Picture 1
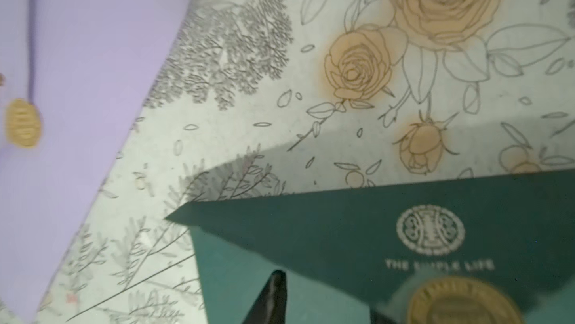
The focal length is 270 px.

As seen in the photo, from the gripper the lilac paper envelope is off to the left.
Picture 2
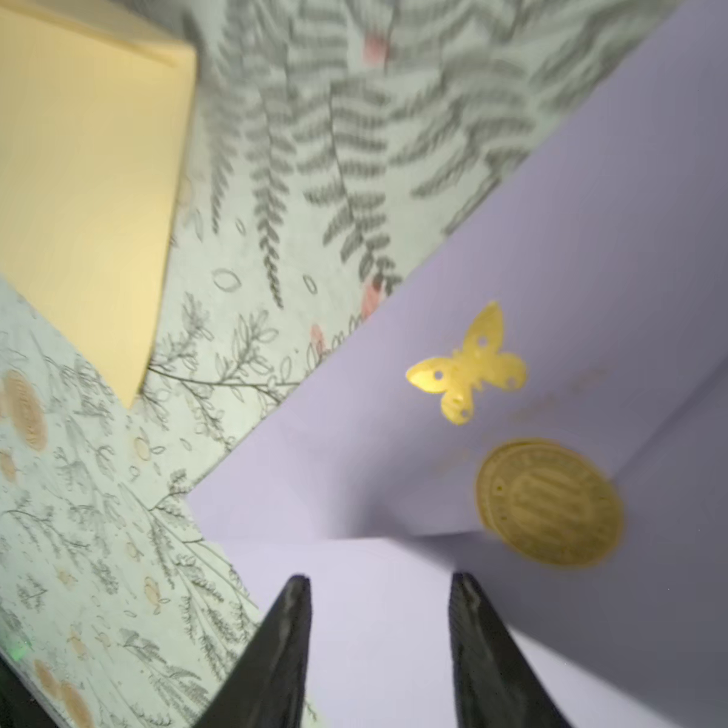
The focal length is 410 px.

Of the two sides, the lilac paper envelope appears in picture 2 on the right.
